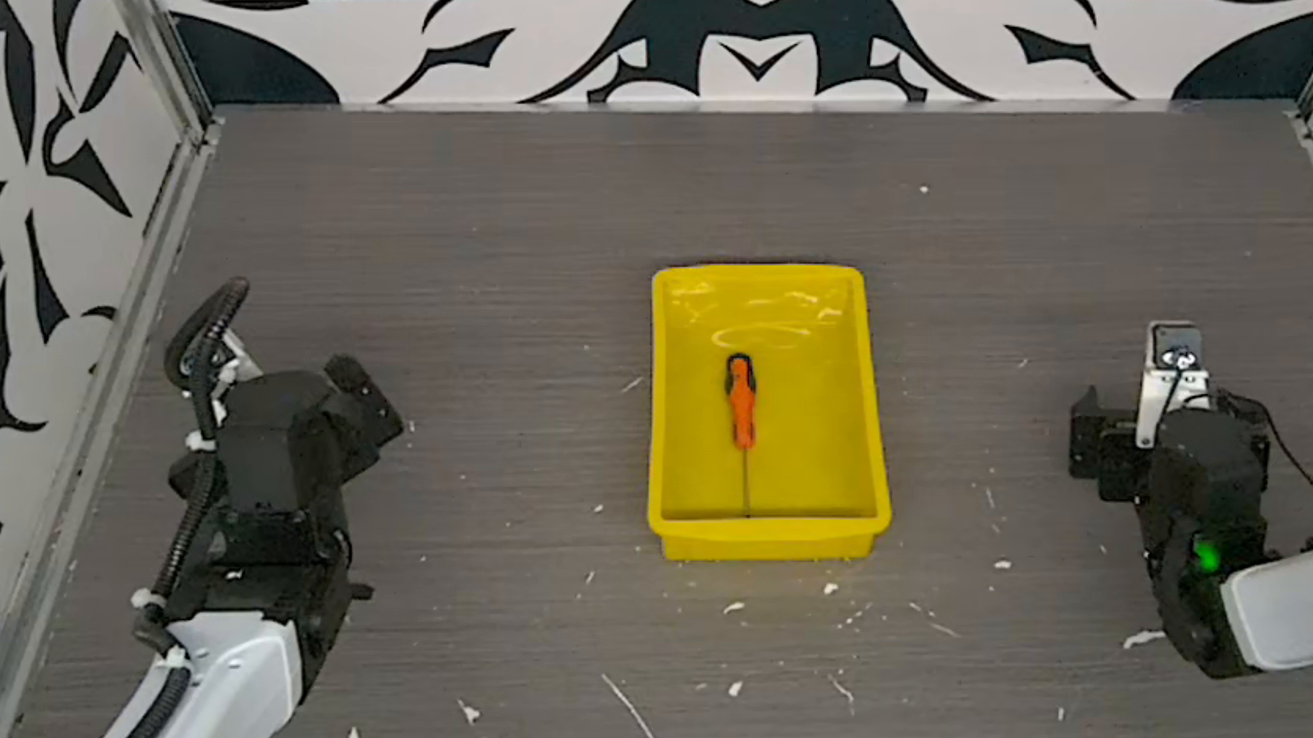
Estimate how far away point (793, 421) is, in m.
1.006
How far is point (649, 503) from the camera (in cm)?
87.7
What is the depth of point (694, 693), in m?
0.860
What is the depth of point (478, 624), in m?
0.901
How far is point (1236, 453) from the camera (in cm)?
73.5
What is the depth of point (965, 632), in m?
0.887
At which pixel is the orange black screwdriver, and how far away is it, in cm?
(740, 374), 100.1 cm
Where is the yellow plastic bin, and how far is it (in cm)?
(815, 492), 96.7 cm
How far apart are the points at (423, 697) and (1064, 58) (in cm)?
86.3
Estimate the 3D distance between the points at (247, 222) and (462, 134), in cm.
23.6
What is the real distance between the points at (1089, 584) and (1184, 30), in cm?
59.4
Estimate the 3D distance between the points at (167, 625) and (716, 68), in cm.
79.2
